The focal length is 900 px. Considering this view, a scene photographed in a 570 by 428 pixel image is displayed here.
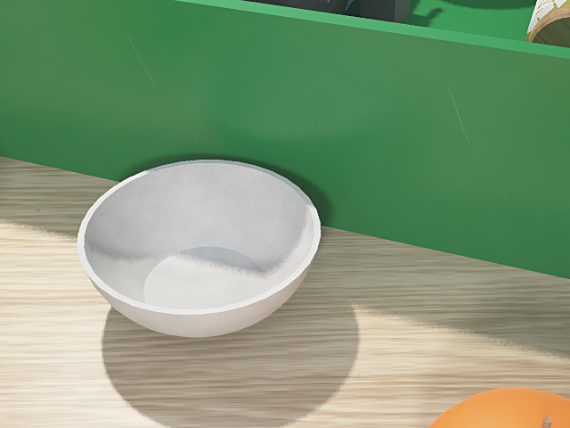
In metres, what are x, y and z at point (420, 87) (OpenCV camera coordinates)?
(0.063, -0.058, 0.417)

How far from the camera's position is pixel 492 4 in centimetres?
69.3

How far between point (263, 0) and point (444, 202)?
0.564 feet

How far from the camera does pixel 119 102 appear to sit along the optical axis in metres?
0.485

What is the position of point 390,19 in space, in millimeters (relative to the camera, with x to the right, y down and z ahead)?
(77, -142, 657)

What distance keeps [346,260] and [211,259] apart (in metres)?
0.069

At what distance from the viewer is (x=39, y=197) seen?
20.09 inches

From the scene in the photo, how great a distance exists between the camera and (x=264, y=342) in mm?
420

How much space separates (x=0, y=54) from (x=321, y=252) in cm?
20.8

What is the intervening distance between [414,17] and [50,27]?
0.306 metres

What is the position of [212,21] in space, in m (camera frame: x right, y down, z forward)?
(-0.035, -0.093, 0.434)

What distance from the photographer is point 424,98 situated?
419 millimetres

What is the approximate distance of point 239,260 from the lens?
459 millimetres

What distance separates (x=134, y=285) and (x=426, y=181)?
0.153 meters

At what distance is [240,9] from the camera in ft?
1.396

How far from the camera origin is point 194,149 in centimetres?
48.7

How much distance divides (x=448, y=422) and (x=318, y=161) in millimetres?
191

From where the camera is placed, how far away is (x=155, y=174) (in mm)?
459
